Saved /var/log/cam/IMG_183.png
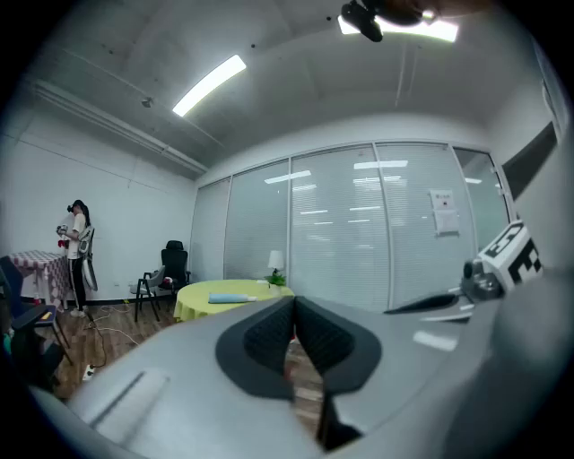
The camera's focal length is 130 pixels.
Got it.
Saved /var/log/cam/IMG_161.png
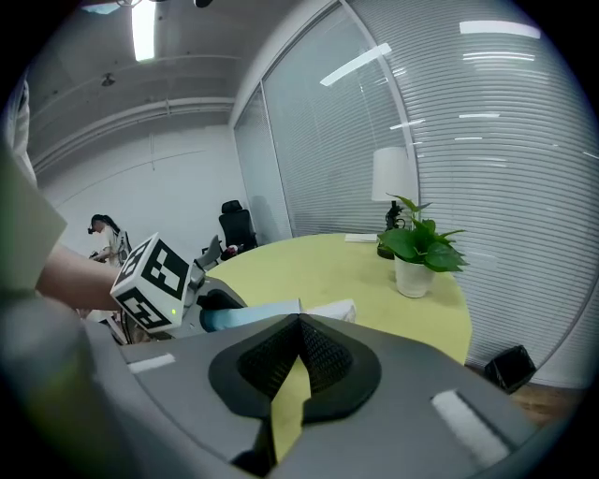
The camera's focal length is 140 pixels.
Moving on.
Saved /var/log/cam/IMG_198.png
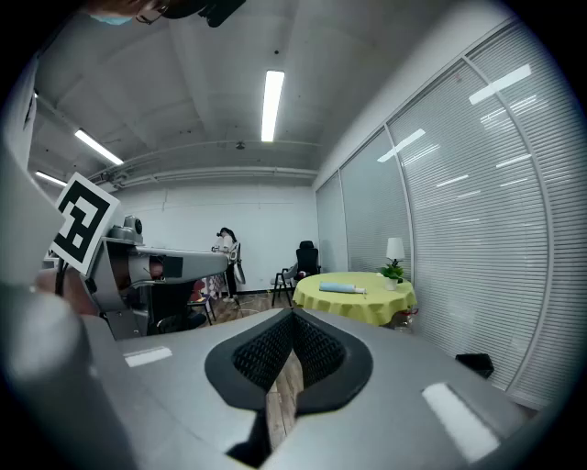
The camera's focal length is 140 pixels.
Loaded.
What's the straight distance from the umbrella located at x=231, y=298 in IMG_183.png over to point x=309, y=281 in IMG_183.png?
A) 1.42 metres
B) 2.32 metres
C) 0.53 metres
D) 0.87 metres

D)

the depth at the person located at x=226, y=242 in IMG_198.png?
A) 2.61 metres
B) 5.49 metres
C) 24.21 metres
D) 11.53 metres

A)

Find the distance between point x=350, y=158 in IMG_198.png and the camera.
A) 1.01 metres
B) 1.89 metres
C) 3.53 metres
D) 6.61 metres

B)

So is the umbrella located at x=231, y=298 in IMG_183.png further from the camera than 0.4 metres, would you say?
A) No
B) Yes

B)

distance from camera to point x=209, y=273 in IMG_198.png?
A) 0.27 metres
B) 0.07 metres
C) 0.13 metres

C)

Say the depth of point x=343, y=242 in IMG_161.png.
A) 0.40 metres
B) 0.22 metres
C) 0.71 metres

C)

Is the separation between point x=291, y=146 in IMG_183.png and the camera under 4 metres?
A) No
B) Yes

B)

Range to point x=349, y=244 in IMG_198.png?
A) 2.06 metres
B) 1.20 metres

A)

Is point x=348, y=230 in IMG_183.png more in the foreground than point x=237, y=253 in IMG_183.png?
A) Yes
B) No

A)

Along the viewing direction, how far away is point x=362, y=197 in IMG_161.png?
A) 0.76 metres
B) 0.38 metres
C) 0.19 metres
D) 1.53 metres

A)

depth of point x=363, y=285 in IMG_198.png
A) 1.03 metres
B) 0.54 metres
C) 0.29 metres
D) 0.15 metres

A)

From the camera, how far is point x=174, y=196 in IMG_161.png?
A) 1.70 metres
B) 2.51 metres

A)

